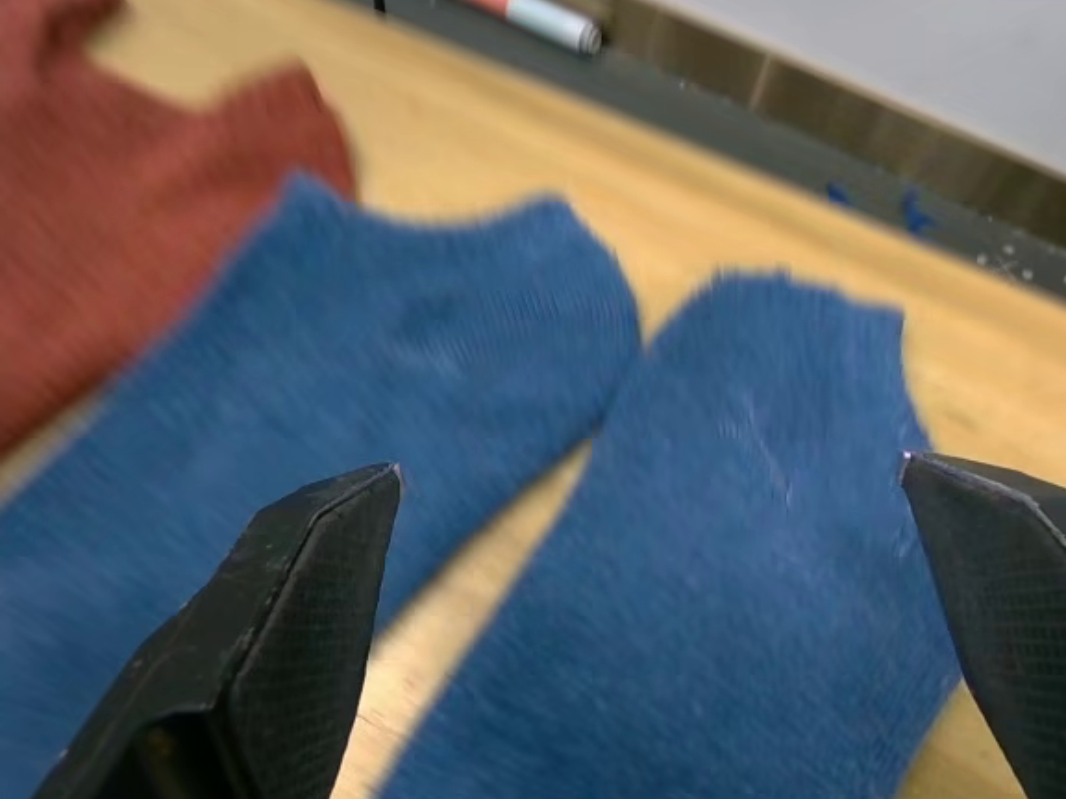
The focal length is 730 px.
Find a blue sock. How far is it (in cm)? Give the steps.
Pixel: (713, 672)
Edge pixels: (550, 535), (913, 751)
Span in the image = sqrt((913 - 550)^2 + (751 - 535)^2) = 422 px
Actual span: about 8.1 cm
Depth = focal length * actual span / span in the image = 730 * 8.1 / 422 = 14.0 cm
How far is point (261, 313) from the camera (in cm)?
17.4
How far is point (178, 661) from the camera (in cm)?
6.0
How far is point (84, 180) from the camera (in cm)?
18.7
